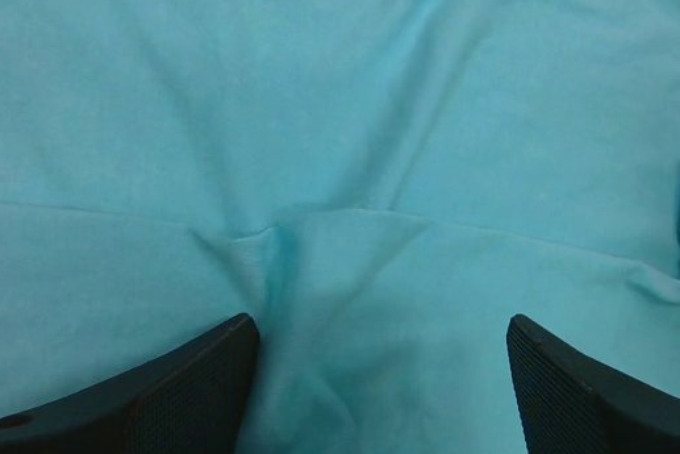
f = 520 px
[request] What's the sideways correction so the jaws line up with the turquoise cloth near (x=386, y=149)? I need it in centimeters.
[reply] Looks like 0.2 centimetres right.
[request] Tool tip moves 8.7 centimetres along its heading. Still short of the turquoise cloth near (x=386, y=149) afterwards?
[reply] no
